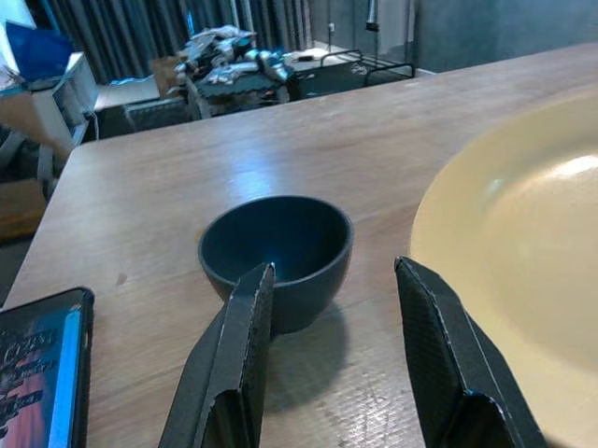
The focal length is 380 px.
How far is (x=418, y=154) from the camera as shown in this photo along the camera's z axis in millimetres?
487

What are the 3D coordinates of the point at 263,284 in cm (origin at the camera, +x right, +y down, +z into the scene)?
(-1.0, 1.5, 9.4)

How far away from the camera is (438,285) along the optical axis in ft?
0.292

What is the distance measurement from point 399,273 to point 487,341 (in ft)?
0.103

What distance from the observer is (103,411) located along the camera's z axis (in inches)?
8.84

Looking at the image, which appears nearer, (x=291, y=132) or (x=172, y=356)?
(x=172, y=356)

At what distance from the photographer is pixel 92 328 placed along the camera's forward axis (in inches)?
10.99

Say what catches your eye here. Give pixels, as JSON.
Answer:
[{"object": "bowl", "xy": [276, 245]}]

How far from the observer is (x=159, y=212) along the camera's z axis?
426 mm

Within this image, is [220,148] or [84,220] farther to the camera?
[220,148]

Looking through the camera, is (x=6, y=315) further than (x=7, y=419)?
Yes

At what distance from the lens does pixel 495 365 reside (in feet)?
0.224

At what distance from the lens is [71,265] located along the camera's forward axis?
0.353 meters

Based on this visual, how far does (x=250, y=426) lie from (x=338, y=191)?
0.364 m

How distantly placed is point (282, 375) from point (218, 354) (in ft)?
0.577

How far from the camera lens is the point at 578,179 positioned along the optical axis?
0.211 meters

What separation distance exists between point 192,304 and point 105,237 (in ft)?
0.531

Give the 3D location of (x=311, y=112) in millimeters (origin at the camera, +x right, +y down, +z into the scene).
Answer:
(15, -195, 674)
